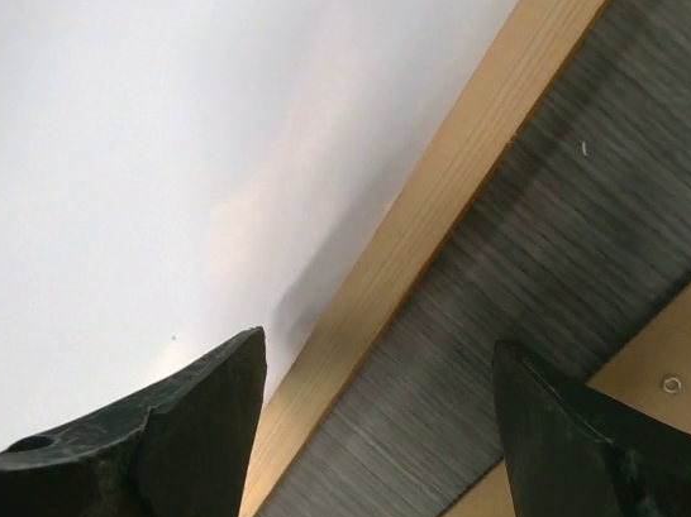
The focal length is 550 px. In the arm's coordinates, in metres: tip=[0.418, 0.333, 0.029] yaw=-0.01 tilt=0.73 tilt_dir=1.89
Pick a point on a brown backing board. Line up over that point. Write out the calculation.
Brown backing board: pixel (541, 10)
Going straight down, the gripper lands at: (374, 345)
Offset right in the picture ≈ 0.040 m
Offset up in the picture ≈ 0.079 m
Picture right, in the arm's axes = (cos(yaw), sin(yaw)) = (cos(-0.01), sin(-0.01)) = (1.000, -0.010)
Picture up, in the arm's axes = (-sin(yaw), cos(yaw)) = (0.010, 1.000)
Move = offset right * picture right + offset up * picture up = 0.040 * (1.000, -0.010) + 0.079 * (0.010, 1.000) = (0.041, 0.079) m
Goal = tip + move = (0.418, 0.333) + (0.041, 0.079) = (0.459, 0.412) m
Distance to move = sqrt(0.041^2 + 0.079^2) = 0.089 m
Lined up before the move (within 0.02 m)? 0.089 >= 0.02, so no
